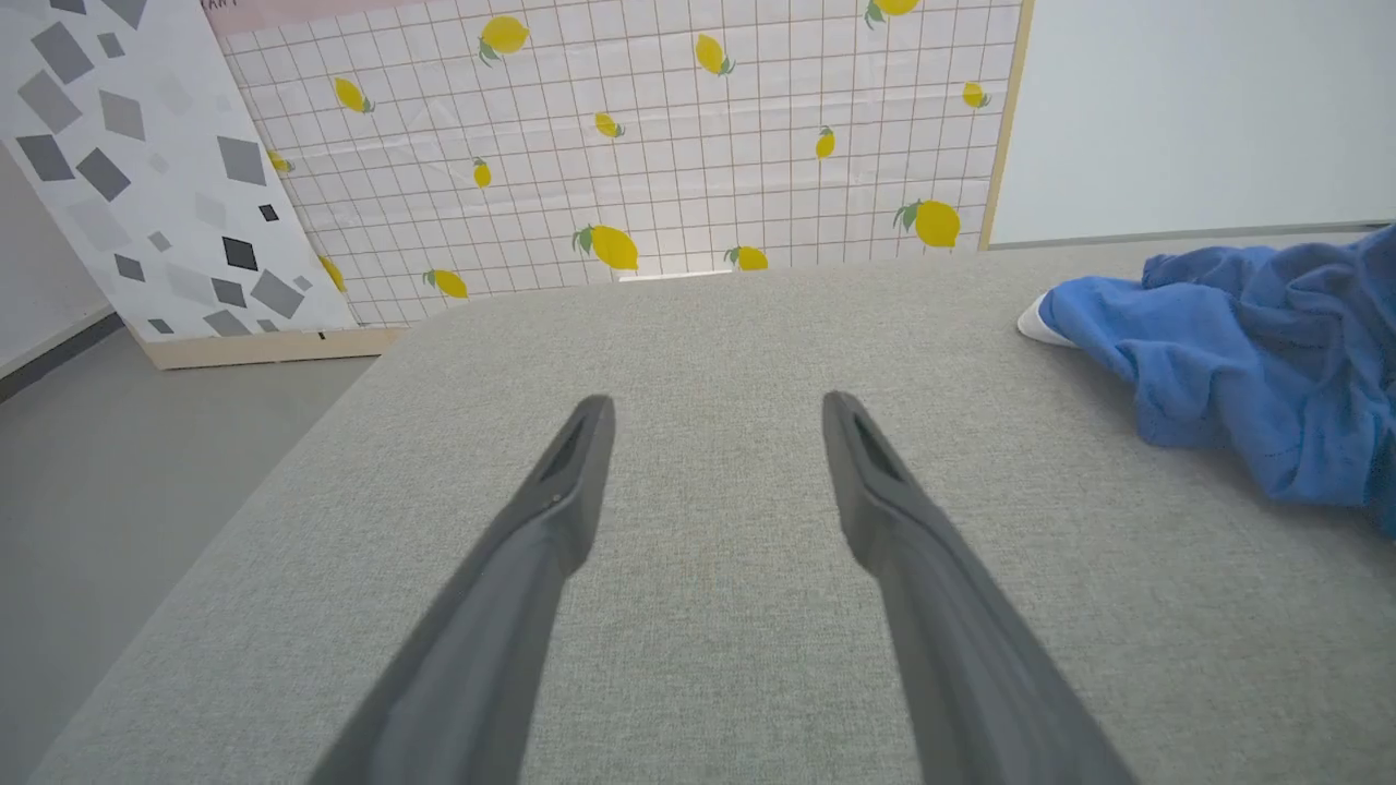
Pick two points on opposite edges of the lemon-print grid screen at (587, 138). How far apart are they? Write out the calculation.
Actual size: about 122.5 cm
Edge pixels: (290, 178), (1008, 82)
Size in the image = sqrt((1008 - 290)^2 + (178 - 82)^2) = 724 px
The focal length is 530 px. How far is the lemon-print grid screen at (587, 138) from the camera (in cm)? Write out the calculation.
Distance = focal length * actual size / size in the image = 530 * 122.5 / 724 = 89.7 cm
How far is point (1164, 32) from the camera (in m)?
0.916
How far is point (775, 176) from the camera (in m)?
0.909
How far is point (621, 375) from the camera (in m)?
0.355
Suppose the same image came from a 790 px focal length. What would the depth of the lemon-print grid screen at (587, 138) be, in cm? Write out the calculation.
Distance = focal length * actual size / size in the image = 790 * 122.5 / 724 = 133.7 cm
